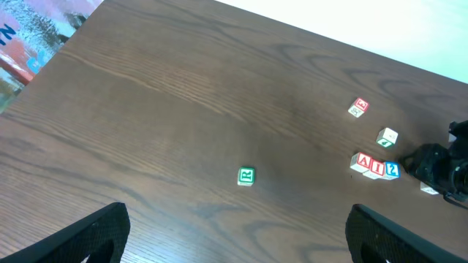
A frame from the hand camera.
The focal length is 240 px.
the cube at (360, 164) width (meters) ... 0.04
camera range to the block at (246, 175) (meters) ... 0.47
